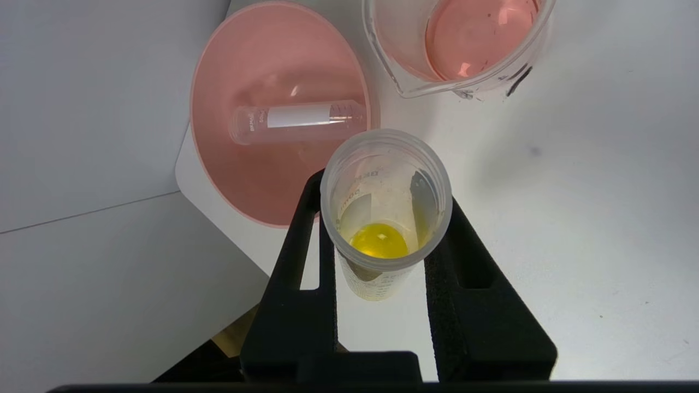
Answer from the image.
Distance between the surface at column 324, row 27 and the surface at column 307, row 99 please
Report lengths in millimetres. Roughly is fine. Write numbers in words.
eighty-nine millimetres
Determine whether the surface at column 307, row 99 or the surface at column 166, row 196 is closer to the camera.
the surface at column 307, row 99
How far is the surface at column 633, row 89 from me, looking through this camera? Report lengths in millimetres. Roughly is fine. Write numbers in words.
two hundred eight millimetres
